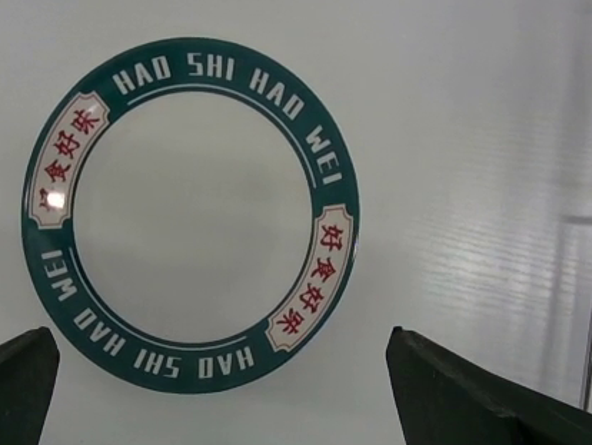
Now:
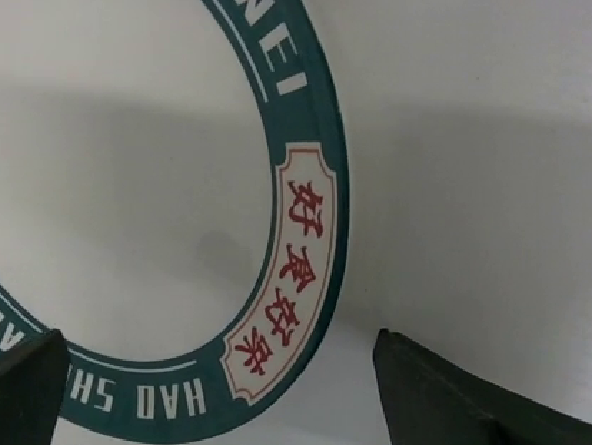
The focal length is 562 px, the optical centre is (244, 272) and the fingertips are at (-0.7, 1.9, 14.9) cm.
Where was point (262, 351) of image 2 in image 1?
[296, 320]
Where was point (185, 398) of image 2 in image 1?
[237, 360]
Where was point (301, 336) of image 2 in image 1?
[324, 305]
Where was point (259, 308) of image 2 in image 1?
[295, 297]
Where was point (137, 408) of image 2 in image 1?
[199, 372]
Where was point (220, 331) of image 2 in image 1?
[266, 314]
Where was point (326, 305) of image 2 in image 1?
[341, 284]
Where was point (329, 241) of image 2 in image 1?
[345, 251]
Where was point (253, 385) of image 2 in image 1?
[290, 340]
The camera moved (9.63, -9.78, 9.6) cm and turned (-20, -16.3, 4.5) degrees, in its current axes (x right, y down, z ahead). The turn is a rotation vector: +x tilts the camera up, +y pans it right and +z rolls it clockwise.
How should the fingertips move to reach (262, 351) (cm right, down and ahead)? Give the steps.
Match in image 1: (296, 320)
Lens distortion: small
With the camera's turn undone = (296, 320) rotated by (20, 16.3, -4.5) degrees = (469, 103)
Parallax in y = 103 - 351 = -248 px
Pixels from centre = 103 - 272 = -169 px
Depth = (focal length * move down - pixels from centre * move ahead) / parallax = (562 * (-9.78) - (-169) * 9.6) / (-248) = (-5496.36 - (-1622.4)) / (-248) = -3873.96 / (-248) = 15.6 cm
Right of the camera = (x - centre x) * depth / focal length = (262 - 244) * 15.6 / 562 = 0.5 cm
Down from the camera = (y - centre y) * depth / focal length = (351 - 272) * 15.6 / 562 = 2.2 cm
From the fingertips = (right, down, depth) - fingertips = (0.5, 2.2, 15.6) - (-0.7, 1.9, 14.9) = (1.2, 0.3, 0.7) cm
Between the fingers? yes
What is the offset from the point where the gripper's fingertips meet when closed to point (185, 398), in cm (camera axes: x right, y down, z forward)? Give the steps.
Match in image 1: (237, 360)
Lens distortion: small
With the camera's turn undone = (237, 360) rotated by (20, 16.3, -4.5) degrees = (402, 154)
Parallax in y = 154 - 398 = -244 px
Pixels from centre = 154 - 272 = -118 px
Depth = (focal length * move down - pixels from centre * move ahead) / parallax = (562 * (-9.78) - (-118) * 9.6) / (-244) = (-5496.36 - (-1132.8)) / (-244) = -4363.56 / (-244) = 17.9 cm
Right of the camera = (x - centre x) * depth / focal length = (185 - 244) * 17.9 / 562 = -1.9 cm
Down from the camera = (y - centre y) * depth / focal length = (398 - 272) * 17.9 / 562 = 4.0 cm
From the fingertips = (right, down, depth) - fingertips = (-1.9, 4.0, 17.9) - (-0.7, 1.9, 14.9) = (-1.2, 2.1, 3.0) cm
Between the fingers? no
